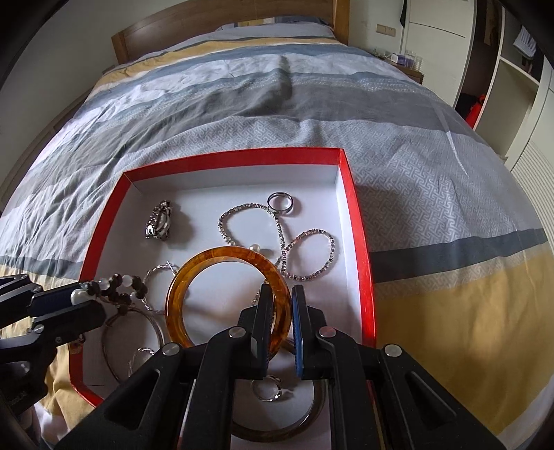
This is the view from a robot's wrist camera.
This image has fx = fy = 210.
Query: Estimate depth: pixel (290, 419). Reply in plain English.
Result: Roughly 3.7 inches from the viewpoint.
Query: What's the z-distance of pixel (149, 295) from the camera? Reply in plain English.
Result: It's roughly 5.5 inches from the lens.
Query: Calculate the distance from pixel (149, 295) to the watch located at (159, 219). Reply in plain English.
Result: Close to 2.5 inches.
